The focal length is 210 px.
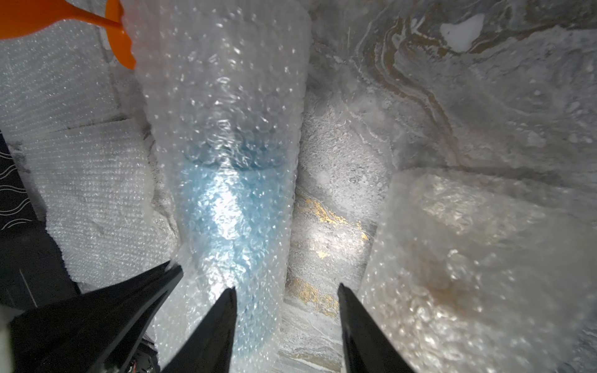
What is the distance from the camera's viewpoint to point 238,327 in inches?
7.60

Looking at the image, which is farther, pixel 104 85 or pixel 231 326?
pixel 104 85

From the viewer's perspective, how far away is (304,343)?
0.25m

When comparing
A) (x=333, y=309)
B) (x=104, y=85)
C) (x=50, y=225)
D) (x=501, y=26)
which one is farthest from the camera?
(x=50, y=225)

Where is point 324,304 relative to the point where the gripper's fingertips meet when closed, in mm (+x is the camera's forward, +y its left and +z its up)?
(127, -35, -69)

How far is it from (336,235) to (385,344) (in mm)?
135

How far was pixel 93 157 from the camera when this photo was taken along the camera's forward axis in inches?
12.59

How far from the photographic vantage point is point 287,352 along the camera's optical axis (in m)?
0.26

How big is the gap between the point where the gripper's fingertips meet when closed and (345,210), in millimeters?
108

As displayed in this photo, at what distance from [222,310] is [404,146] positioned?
153mm

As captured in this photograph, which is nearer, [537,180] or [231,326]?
[231,326]

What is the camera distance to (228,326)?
0.279 ft

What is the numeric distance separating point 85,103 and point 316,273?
37.8cm

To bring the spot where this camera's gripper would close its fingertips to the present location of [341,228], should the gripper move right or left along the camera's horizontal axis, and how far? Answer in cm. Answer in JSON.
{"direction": "right", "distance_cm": 4.6}

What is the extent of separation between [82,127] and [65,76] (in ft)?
0.22

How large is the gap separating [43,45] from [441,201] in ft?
1.72

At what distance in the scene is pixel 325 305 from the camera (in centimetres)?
22.1

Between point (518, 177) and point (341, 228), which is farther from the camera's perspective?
point (341, 228)

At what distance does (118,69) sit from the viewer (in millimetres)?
252

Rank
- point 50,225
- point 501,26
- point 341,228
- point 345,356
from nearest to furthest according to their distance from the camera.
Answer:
point 345,356 → point 501,26 → point 341,228 → point 50,225

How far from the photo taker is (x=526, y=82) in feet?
0.41

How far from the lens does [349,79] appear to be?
160 millimetres

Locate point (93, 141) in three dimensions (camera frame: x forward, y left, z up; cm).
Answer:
(30.9, 29.2, 5.8)

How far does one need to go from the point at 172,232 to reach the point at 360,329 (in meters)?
0.29

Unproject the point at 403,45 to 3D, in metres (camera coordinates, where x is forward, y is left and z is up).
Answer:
(0.143, -0.077, 0.088)

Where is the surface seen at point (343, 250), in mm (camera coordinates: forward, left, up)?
(198, -50, -59)

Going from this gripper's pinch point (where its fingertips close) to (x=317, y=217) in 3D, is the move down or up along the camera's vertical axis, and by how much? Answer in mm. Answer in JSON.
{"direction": "up", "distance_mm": 21}
